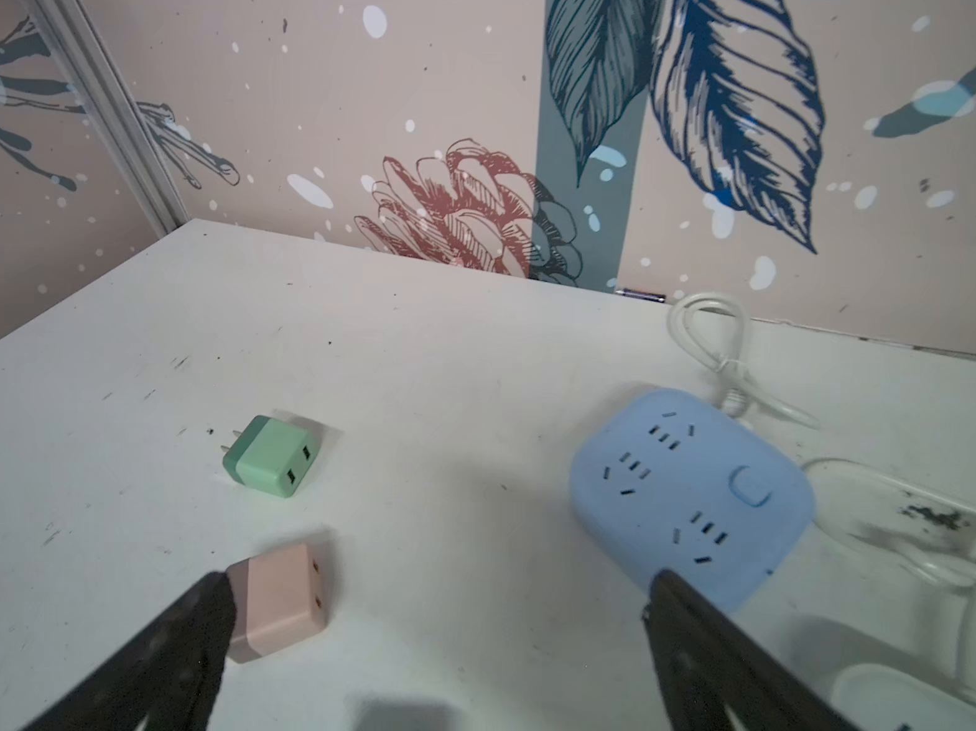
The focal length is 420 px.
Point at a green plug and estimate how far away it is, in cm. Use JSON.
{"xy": [274, 449], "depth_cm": 27.7}
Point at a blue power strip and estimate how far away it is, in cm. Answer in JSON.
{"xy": [688, 496], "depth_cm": 21.7}
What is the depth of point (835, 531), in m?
0.228
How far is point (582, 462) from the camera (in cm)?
24.1
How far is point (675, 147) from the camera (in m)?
0.335
